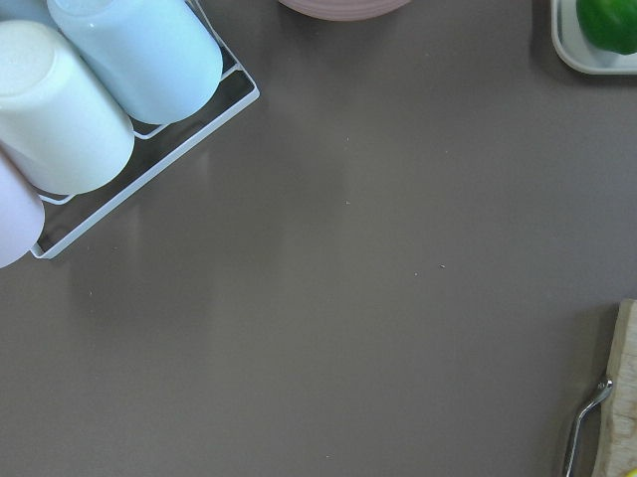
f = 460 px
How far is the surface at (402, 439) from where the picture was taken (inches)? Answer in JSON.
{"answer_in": 14.2}
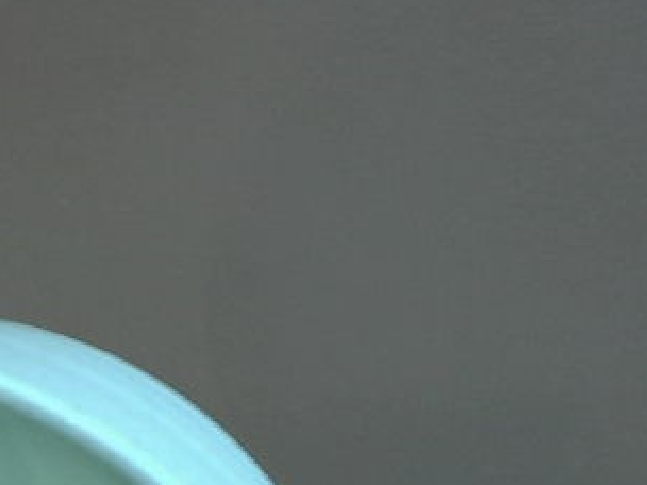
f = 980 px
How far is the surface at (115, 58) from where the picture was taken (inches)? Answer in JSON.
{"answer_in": 8.1}
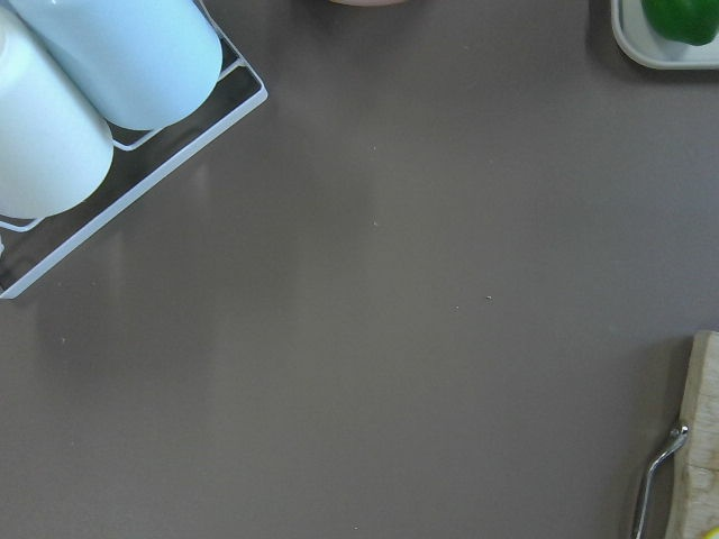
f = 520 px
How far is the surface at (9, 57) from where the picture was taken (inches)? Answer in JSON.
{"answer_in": 8.1}
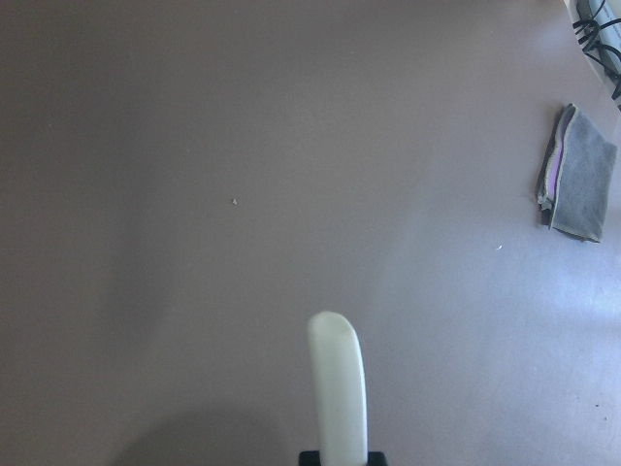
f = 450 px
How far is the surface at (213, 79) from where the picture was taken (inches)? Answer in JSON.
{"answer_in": 10.8}
